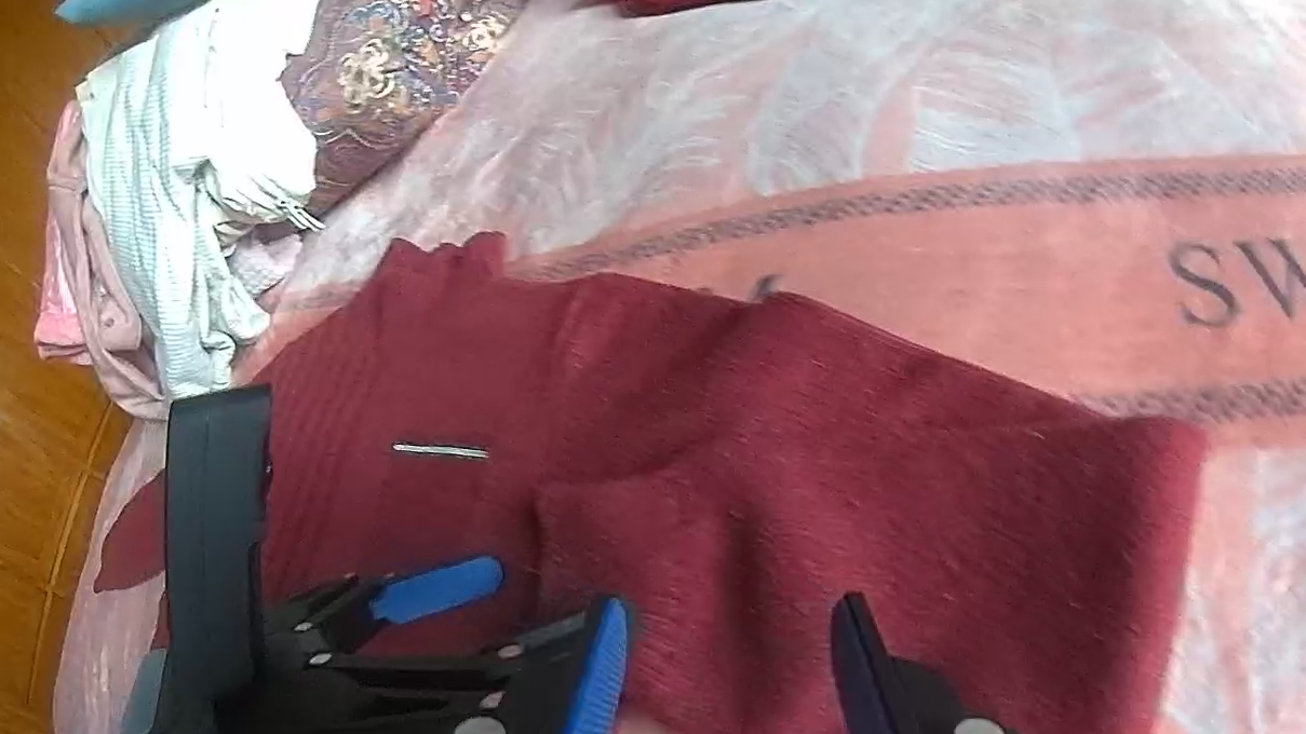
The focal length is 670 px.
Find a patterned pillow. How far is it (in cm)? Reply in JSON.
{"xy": [413, 13], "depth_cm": 46.3}
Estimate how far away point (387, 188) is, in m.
0.56
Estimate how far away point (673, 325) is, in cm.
28.7
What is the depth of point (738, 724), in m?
0.20
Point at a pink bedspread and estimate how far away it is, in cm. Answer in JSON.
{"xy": [1211, 178], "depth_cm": 21.8}
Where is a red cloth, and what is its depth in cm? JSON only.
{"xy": [731, 466], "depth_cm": 22.9}
